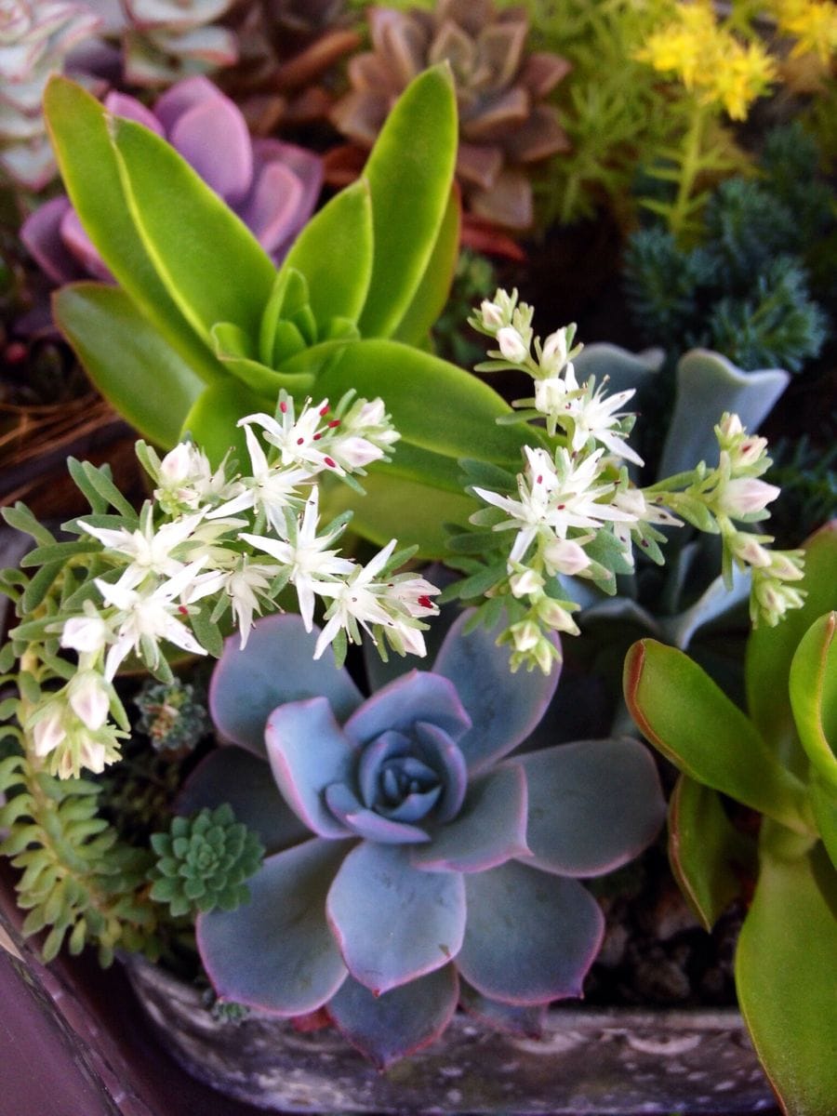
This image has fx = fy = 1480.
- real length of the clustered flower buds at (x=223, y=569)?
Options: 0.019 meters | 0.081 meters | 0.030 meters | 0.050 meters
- 0.081 meters
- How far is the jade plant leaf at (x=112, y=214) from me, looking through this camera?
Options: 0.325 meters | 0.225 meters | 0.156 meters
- 0.325 meters
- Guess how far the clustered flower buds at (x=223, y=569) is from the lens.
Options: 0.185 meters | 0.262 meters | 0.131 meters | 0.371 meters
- 0.262 meters
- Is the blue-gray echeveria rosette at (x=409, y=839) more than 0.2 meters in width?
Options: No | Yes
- No
